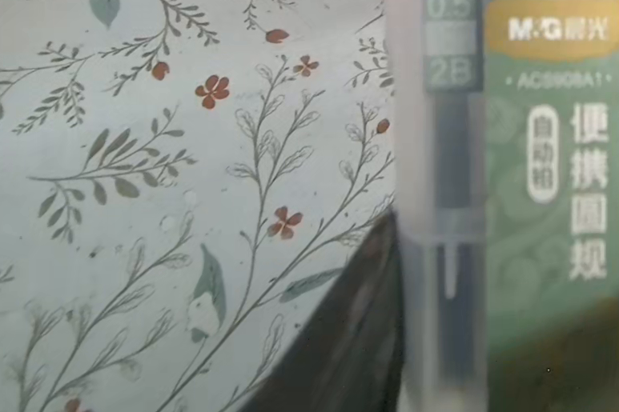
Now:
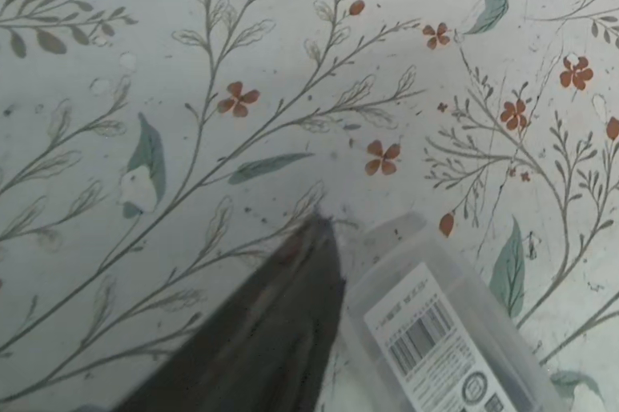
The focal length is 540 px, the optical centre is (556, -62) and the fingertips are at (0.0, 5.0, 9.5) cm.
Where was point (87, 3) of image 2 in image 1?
[155, 149]
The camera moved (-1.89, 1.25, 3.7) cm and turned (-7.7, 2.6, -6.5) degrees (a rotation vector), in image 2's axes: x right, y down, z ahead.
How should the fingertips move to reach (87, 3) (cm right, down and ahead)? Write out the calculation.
In image 1: (155, 149)
Lens distortion: small
With the camera's turn undone = (155, 149) rotated by (7.7, -2.6, 6.5) degrees = (114, 28)
Disparity in x = 114 - 87 = 27 px
Pixels from centre = 114 - 556 = -442 px
Depth = (focal length * move right - pixels from centre * move ahead) / disparity = (540 * (-1.89) - (-442) * 3.7) / 27 = (-1020.6 - (-1635.4)) / 27 = 614.8 / 27 = 22.8 cm
Right of the camera ~ -19.7 cm
Down from the camera ~ 2.6 cm
From the fingertips = (right, down, depth) - fingertips = (-19.7, 2.6, 22.8) - (0.0, 5.0, 9.5) = (-19.7, -2.4, 13.3) cm
Is that point where the fingertips would close? no
